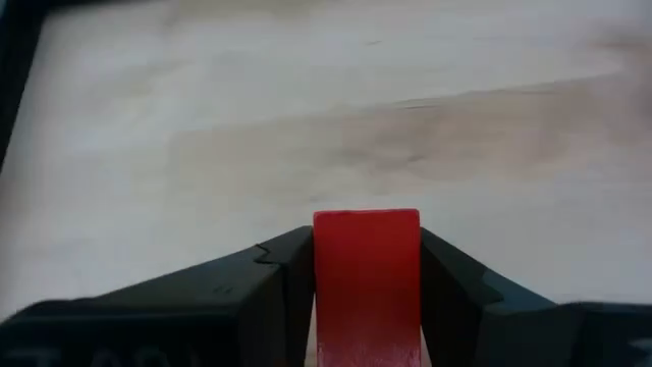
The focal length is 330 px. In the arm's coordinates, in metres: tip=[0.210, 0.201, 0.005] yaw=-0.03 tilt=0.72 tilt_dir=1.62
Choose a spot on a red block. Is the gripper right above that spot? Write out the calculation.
Red block: pixel (366, 280)
Spot straight below the gripper: (359, 244)
Offset right in the image ~ 0.001 m
Offset up in the image ~ -0.013 m
Image right, in the arm's axes = (cos(yaw), sin(yaw)) = (cos(-0.03), sin(-0.03)) = (1.000, -0.030)
Image up, in the arm's axes = (-sin(yaw), cos(yaw)) = (0.030, 1.000)
Move = offset right * image right + offset up * image up = 0.001 * (1.000, -0.030) + (-0.013) * (0.030, 1.000) = (0.001, -0.013) m
Target = tip + move = (0.210, 0.201) + (0.001, -0.013) = (0.211, 0.188) m
Distance to move = sqrt(0.001**2 + (-0.013)**2) = 0.013 m
Lined up (within 0.02 m)? 0.013 < 0.02, so yes
